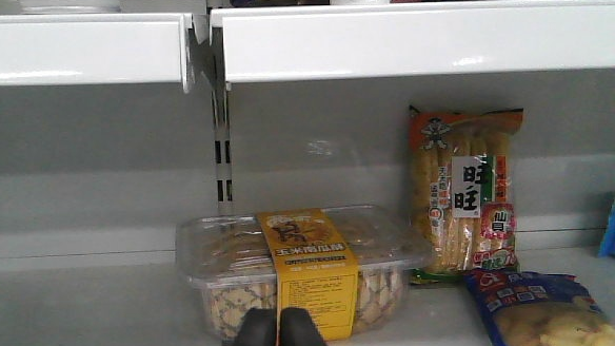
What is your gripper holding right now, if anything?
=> Nothing that can be seen
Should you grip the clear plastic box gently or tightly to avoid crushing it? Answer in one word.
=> Gently
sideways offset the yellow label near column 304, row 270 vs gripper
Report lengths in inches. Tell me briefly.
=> 1.1 inches right, more or less.
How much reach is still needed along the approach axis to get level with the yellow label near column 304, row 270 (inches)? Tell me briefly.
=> Roughly 12.2 inches.
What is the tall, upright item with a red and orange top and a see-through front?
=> A bag of snacks
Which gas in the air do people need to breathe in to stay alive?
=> Oxygen
